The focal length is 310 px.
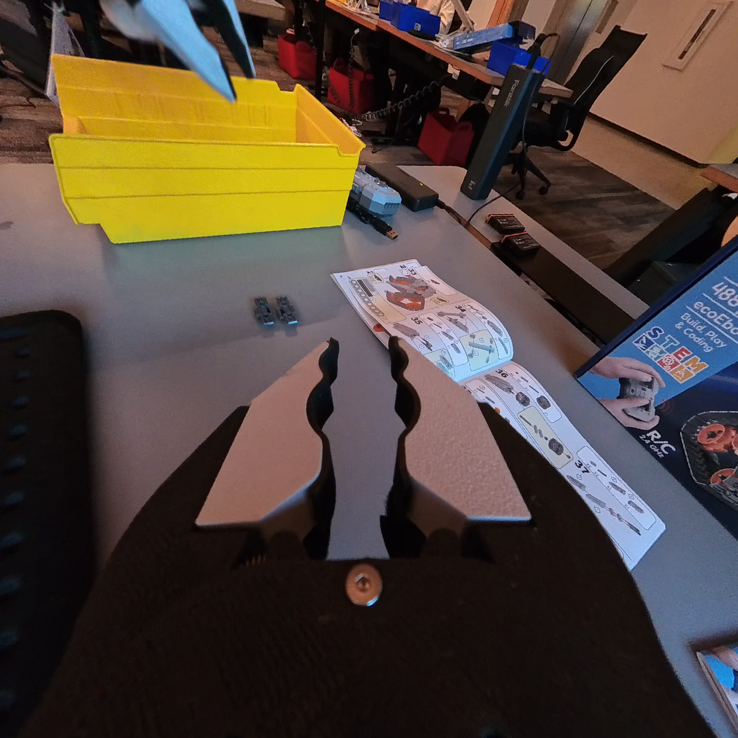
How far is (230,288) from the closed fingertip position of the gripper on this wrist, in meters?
0.229

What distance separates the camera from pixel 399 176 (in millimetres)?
522

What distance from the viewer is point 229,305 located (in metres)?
0.305

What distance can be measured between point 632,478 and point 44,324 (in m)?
0.490

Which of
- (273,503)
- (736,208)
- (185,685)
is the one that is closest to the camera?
(185,685)

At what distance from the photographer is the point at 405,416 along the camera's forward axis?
10.9 centimetres

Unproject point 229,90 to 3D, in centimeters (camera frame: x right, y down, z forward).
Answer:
(-10.1, -20.1, 22.4)

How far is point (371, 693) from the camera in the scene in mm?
40

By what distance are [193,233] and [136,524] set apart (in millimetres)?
372

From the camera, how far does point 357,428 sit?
252 mm

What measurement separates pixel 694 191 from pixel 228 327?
594.8cm

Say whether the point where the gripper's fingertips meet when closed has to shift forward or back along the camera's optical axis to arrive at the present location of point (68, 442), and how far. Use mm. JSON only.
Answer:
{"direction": "forward", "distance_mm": 35}

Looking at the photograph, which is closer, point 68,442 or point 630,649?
point 630,649

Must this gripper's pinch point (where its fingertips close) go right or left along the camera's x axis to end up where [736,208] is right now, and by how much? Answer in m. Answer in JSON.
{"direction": "right", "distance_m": 1.257}

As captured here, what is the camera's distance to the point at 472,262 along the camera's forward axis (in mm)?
443

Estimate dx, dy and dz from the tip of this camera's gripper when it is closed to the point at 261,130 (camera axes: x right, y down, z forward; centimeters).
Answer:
(-15.8, -34.2, 30.8)

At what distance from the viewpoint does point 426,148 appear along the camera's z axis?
275.3 centimetres

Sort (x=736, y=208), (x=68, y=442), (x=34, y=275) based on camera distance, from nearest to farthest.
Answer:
(x=68, y=442) → (x=34, y=275) → (x=736, y=208)

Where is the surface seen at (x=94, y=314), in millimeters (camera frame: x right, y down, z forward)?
(-236, -47, 267)

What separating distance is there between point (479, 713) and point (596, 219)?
11.699ft

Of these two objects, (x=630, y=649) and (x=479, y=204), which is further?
(x=479, y=204)

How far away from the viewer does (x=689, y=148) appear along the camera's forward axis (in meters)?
4.882

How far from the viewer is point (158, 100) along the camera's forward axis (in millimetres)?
389

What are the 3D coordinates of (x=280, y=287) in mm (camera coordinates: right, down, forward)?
(-95, -88, 334)

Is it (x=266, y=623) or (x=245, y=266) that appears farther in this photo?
(x=245, y=266)

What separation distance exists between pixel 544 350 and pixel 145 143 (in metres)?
0.439
